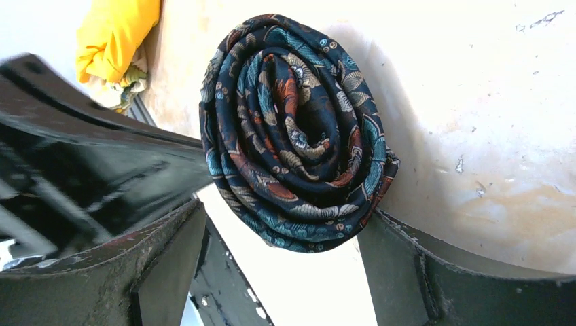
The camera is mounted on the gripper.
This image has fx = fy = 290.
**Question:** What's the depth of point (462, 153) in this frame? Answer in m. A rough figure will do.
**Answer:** Around 0.11 meters.

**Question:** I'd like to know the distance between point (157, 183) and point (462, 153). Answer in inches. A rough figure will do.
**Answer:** That's roughly 6 inches.

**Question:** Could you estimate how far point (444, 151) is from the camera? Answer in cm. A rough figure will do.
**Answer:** It's about 12 centimeters away.

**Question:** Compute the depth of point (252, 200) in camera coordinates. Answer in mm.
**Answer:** 111 millimeters.

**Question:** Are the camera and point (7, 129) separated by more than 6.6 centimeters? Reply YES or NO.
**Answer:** YES

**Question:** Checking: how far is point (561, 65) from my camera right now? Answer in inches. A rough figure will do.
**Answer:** 3 inches.

